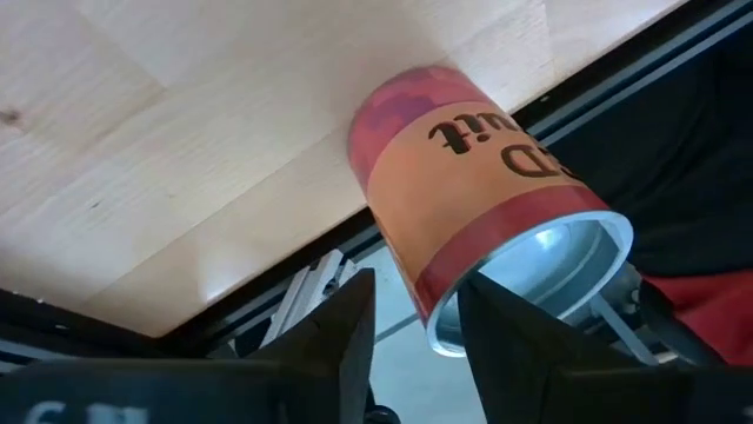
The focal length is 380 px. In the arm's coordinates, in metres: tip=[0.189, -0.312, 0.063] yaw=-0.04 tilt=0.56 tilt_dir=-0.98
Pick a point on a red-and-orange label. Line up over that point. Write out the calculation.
Red-and-orange label: pixel (471, 200)
Where the gripper would land: (415, 282)
Error right in the image ~ 0.015 m
Error up in the image ~ 0.026 m
Image right, in the arm's axes = (cos(yaw), sin(yaw)) = (cos(-0.04), sin(-0.04)) = (0.999, -0.040)
Image up, in the arm's axes = (-sin(yaw), cos(yaw)) = (0.040, 0.999)
Move = error right * image right + error up * image up = 0.015 * (0.999, -0.040) + 0.026 * (0.040, 0.999) = (0.016, 0.025) m
Target = tip + move = (0.189, -0.312) + (0.016, 0.025) = (0.205, -0.287) m
Length of the move = sqrt(0.016**2 + 0.025**2) = 0.030 m
Already lined up (within 0.02 m)? 0.030 >= 0.02, so no
